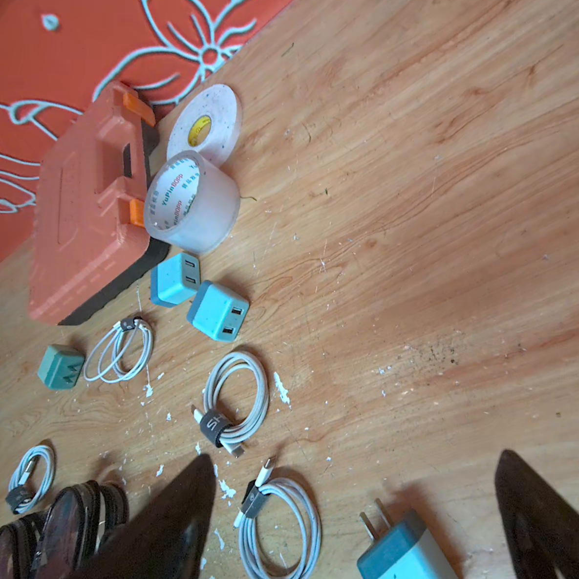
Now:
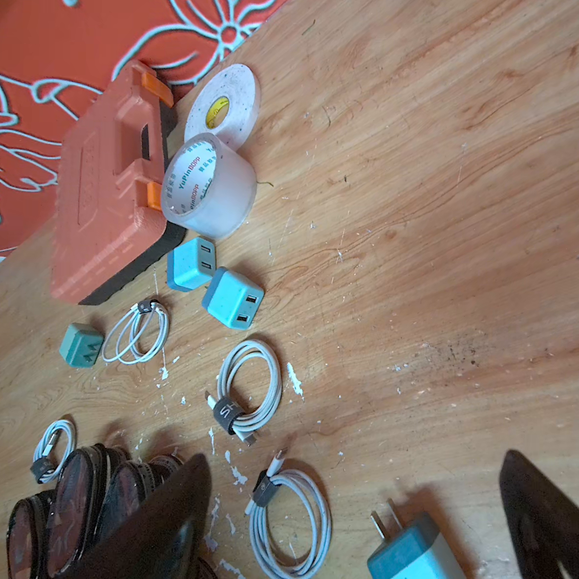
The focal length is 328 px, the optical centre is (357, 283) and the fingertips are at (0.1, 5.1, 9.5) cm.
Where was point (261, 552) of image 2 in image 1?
[251, 565]
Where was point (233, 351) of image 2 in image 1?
[219, 364]
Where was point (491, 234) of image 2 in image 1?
[464, 239]
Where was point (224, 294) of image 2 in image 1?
[209, 307]
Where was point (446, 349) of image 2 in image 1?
[427, 349]
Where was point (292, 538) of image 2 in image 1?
[282, 548]
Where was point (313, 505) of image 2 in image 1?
[303, 512]
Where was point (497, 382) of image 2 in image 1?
[476, 378]
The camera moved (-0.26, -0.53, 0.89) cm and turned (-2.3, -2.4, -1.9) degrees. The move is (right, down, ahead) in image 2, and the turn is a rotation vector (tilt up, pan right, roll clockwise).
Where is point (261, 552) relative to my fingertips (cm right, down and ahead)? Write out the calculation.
Same point in image 1: (251, 565)
Lens distortion: small
Corrected for the turn = (251, 565) rotated by (2.3, 2.4, 1.9) degrees = (260, 536)
Disparity in y = 536 − 552 = -16 px
Pixels from centre = 536 − 283 = 253 px
Depth = (focal length × move down − pixels from centre × move ahead) / disparity = (328 × (-0.53) − 253 × 0.89) / (-16) = (-173.84 − 225.17) / (-16) = -399.01 / (-16) = 24.9 cm
Right of the camera ≈ -7.3 cm
Down from the camera ≈ 19.1 cm
From the fingertips = (right, down, depth) − fingertips = (-7.3, 19.1, 24.9) − (0.1, 5.1, 9.5) = (-7.4, 14.0, 15.4) cm
Would closing now pinch that exact spot? no
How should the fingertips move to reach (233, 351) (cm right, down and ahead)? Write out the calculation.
Same point in image 1: (219, 364)
Lens distortion: small
Corrected for the turn = (219, 364) rotated by (2.3, 2.4, 1.9) degrees = (234, 345)
Disparity in y = 345 − 351 = -6 px, too small to triangulate
Depth ≈ 30.0 cm
Right of the camera ≈ -11.3 cm
Down from the camera ≈ 5.8 cm
From the fingertips = (right, down, depth) − fingertips = (-11.3, 5.8, 30.0) − (0.1, 5.1, 9.5) = (-11.4, 0.7, 20.5) cm
Would closing now pinch that exact spot? no
